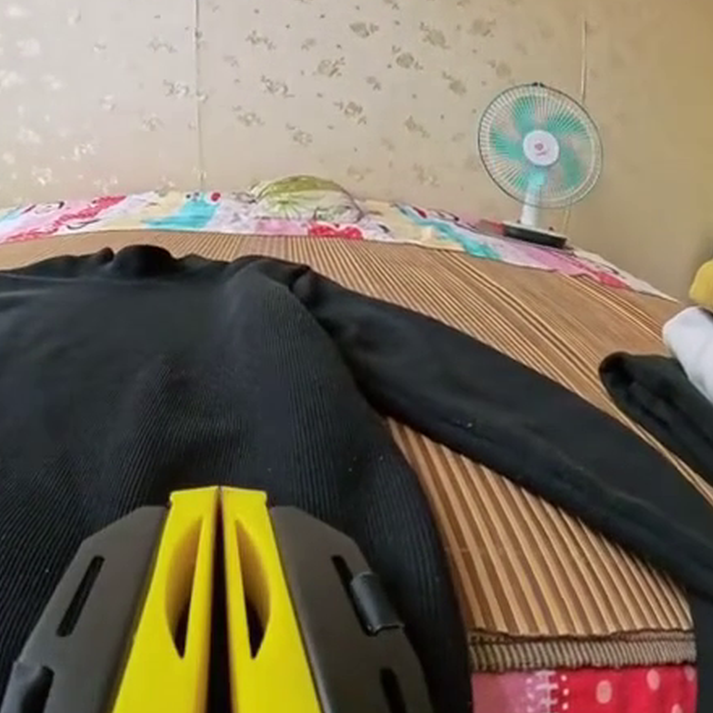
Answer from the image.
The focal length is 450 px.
Which has the larger depth value, pixel (592, 535) or pixel (204, 250)? Tell me briefly.
I'd go with pixel (204, 250).
Roughly how far is pixel (592, 535) from pixel (60, 127) in the actual scene, in cm? No need to be exact. Tell me briefly.
Straight line: 184 cm.
what is distance of pixel (281, 127) to the camera
Give it in cm. No need to be exact. Tell me briefly.
Depth: 150 cm.
When you look at this picture and think about how far things are from the camera, which would you say is nearer, pixel (60, 127) or pixel (595, 298)? Tell me briefly.
That's pixel (595, 298).
Which is nearer to us in this shot, pixel (449, 457) or pixel (15, 141)? Tell me briefly.
Pixel (449, 457) is in front.
How far is it from pixel (15, 141) over to pixel (204, 250), in cm? No need to be exact. Tell me briefly.
My estimate is 131 cm.
distance from pixel (281, 127) to pixel (449, 457), in cm? No need to be exact. Tell me briefly.
About 153 cm apart.
